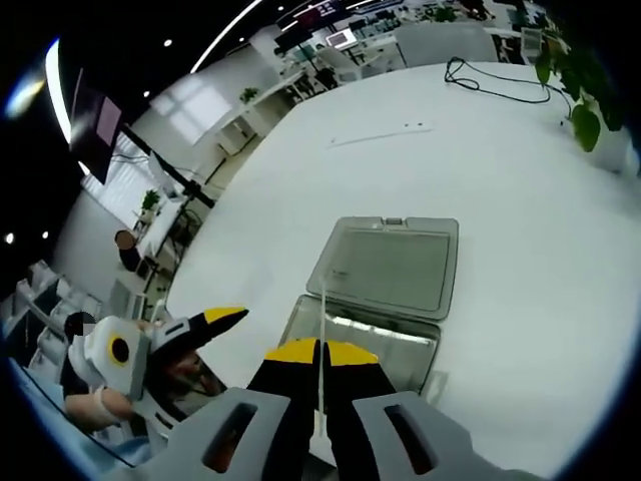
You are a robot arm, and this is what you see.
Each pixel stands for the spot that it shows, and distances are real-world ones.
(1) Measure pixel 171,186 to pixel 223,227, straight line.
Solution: about 37.7 cm
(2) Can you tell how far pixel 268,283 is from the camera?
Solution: about 35.3 cm
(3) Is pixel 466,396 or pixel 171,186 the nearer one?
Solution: pixel 466,396
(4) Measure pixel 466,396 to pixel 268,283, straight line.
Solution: about 33.1 cm
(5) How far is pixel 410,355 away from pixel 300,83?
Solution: about 426.2 cm
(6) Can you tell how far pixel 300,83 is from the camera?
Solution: about 307.1 cm
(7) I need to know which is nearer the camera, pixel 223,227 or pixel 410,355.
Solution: pixel 410,355
